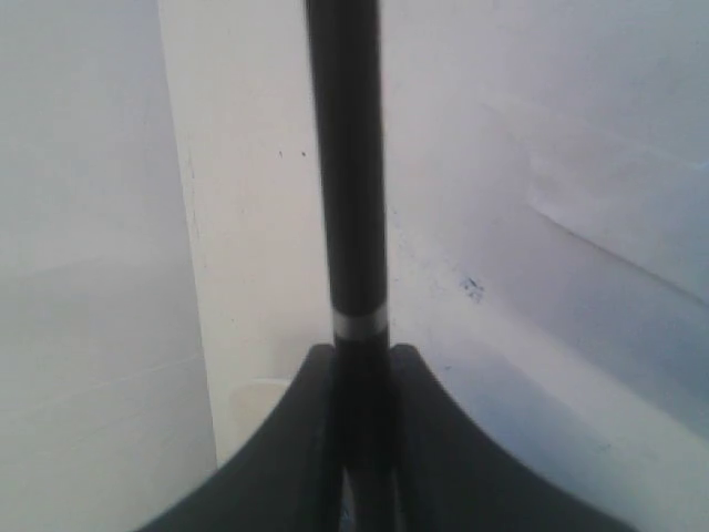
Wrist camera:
Q1. how about the spot at x=459, y=458, is it farther than 5cm from the camera
A1. Yes

Q2. The spot at x=119, y=51 closer than the spot at x=504, y=34?
A2. No

Q3. Can you tell if the spot at x=688, y=341 is more than 5cm away from the camera?
A3. Yes

Q4. How far is the spot at x=117, y=510 from where the picture was taken?
A4. 60.9cm

Q5. Which is closer: the spot at x=305, y=38, the spot at x=33, y=362?
A5. The spot at x=305, y=38

